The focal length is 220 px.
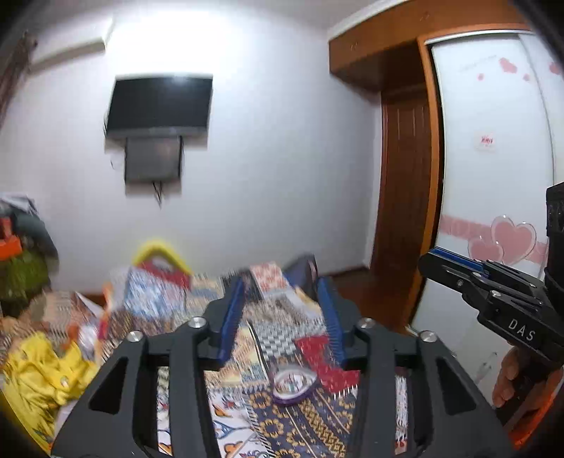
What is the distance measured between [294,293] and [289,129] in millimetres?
1289

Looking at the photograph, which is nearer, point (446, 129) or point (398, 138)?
point (446, 129)

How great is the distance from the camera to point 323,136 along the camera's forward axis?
5.768 feet

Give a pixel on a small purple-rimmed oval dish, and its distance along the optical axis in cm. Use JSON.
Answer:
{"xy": [292, 383], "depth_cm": 33.7}

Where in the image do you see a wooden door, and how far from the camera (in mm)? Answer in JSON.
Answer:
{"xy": [405, 183], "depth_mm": 1787}

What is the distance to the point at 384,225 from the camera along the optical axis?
207.5 cm

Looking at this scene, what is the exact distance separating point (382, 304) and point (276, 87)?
80.95 inches

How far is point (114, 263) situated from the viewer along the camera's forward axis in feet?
3.926

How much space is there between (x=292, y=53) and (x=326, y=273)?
2115mm

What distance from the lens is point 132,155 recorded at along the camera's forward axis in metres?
1.073

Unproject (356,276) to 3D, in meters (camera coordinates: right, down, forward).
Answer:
(0.812, 0.538, 2.233)

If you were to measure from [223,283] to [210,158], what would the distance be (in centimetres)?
90.6

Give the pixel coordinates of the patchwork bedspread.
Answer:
(282, 426)

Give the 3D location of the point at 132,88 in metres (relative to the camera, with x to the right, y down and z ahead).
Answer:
(-0.990, -0.914, 0.946)

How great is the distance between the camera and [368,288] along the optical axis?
2.012m

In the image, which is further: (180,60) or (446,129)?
(180,60)

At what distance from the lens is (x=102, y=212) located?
3.603ft

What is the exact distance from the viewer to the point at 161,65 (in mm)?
1036

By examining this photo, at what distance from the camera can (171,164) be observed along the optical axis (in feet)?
3.981

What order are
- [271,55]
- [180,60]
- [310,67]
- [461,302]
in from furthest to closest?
1. [310,67]
2. [271,55]
3. [180,60]
4. [461,302]
